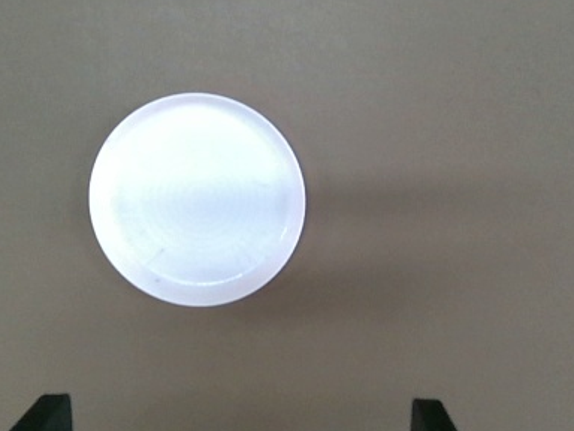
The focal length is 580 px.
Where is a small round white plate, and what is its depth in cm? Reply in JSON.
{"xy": [195, 201], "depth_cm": 51.5}
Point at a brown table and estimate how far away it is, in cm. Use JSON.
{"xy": [550, 20], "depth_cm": 49.6}
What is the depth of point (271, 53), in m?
0.496
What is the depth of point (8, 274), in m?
0.522
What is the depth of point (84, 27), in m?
0.488
